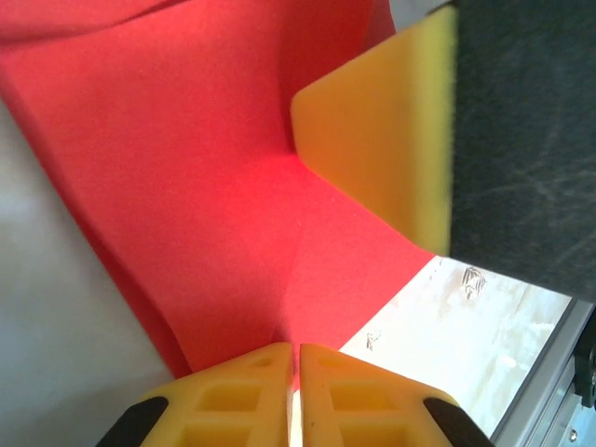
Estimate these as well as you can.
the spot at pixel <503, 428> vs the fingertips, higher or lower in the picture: lower
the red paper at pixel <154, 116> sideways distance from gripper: 2.6 centimetres to the left
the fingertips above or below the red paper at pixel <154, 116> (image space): below
